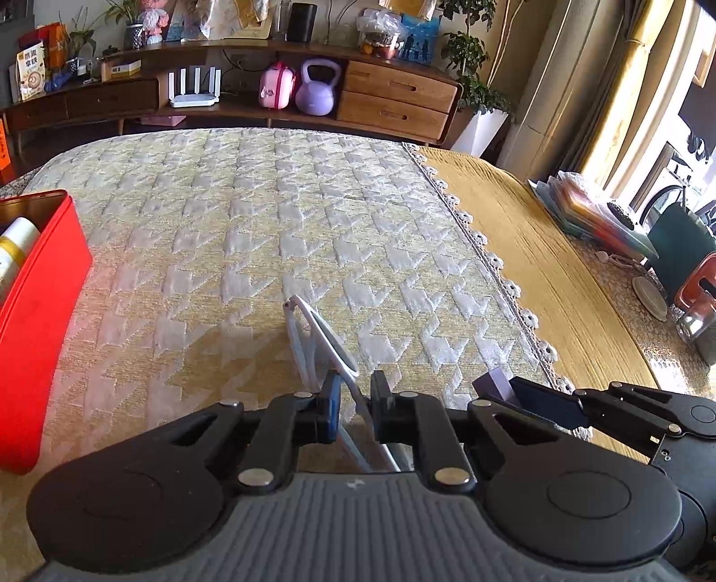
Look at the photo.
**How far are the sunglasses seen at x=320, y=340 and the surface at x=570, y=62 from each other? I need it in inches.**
I'd say 67.1 inches.

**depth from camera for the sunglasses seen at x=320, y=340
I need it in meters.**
Maybe 0.168 meters.

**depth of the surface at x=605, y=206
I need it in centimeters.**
39.8 centimeters from the camera.

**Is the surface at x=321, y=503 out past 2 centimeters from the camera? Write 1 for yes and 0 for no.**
1

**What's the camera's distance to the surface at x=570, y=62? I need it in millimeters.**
About 998 millimeters.

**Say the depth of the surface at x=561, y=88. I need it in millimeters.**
The depth is 1109 millimeters.

